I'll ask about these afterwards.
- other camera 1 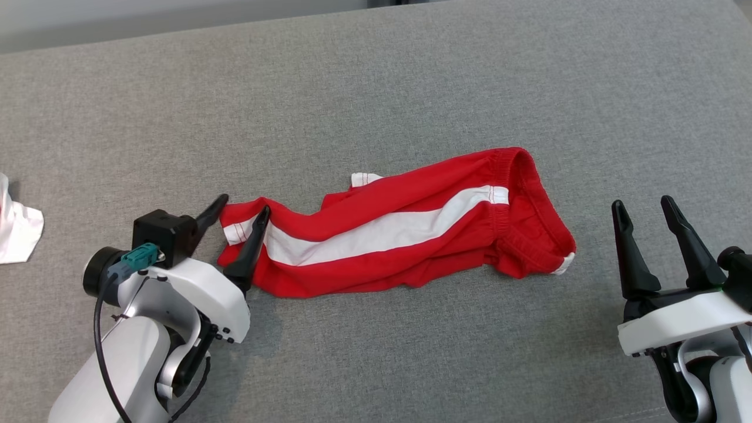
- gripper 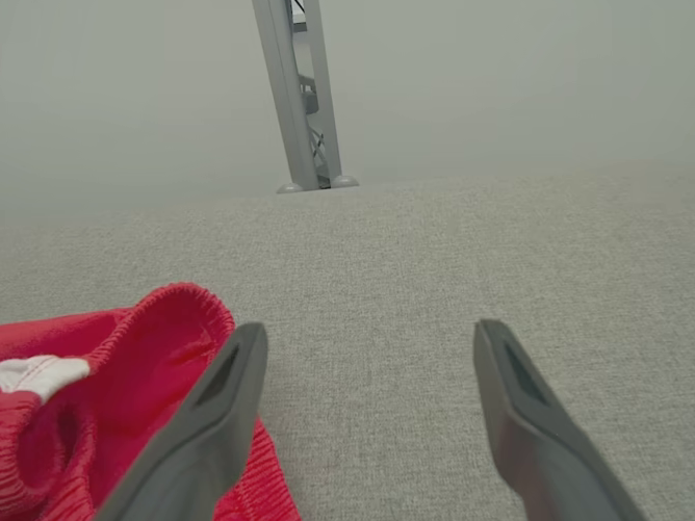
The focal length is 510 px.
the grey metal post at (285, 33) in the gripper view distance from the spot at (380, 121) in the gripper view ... 15.5 centimeters.
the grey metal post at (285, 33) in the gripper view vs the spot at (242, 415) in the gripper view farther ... The grey metal post at (285, 33) in the gripper view.
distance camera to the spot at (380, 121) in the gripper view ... 68.0 centimeters.
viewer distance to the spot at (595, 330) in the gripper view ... 24.0 centimeters.
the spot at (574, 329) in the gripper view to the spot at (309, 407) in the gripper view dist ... 13.2 centimeters.
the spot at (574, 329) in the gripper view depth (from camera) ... 24.2 centimeters.
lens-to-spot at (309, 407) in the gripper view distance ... 21.7 centimeters.
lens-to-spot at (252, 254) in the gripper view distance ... 33.0 centimeters.
